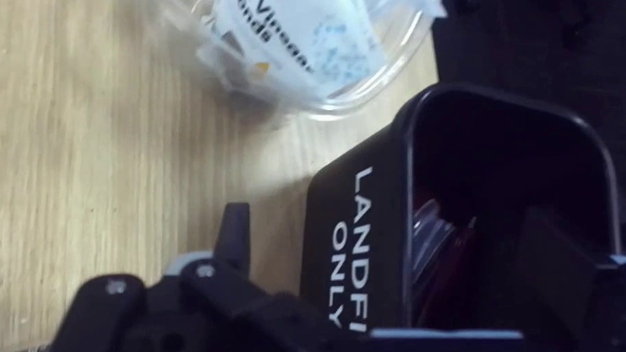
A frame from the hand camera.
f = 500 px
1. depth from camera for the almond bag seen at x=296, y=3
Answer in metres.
About 0.262 metres
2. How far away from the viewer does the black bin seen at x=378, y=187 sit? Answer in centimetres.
About 24.0 centimetres
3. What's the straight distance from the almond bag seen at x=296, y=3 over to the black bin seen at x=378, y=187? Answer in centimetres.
About 10.7 centimetres
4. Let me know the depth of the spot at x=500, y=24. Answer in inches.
About 53.6 inches
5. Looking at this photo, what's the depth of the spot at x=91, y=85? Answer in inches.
About 13.2 inches
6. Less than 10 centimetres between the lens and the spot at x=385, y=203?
No
